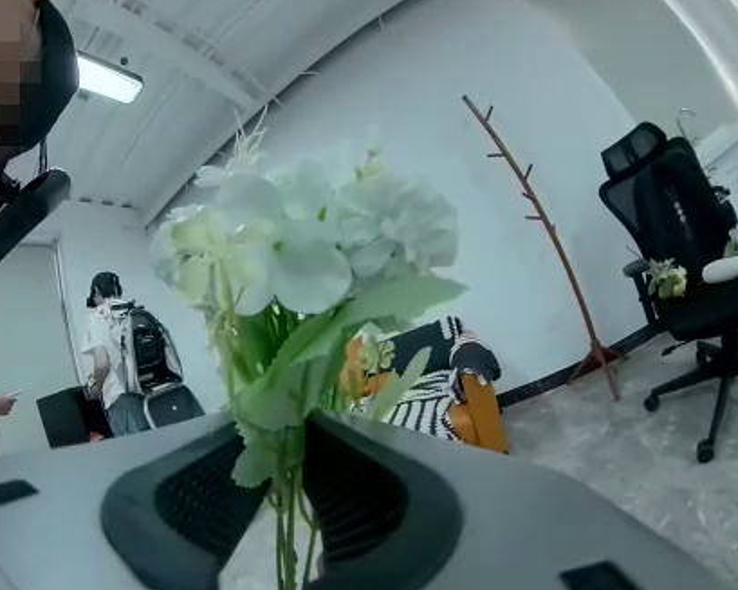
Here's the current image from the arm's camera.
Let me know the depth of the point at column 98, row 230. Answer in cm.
approx. 182.1 centimeters
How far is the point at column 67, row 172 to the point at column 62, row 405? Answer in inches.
approx. 79.1 inches
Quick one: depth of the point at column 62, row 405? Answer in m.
approx. 0.905 meters
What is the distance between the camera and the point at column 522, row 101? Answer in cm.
approx. 143.9 centimeters
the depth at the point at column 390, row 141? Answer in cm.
approx. 169.4 centimeters
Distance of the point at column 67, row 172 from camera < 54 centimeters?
no
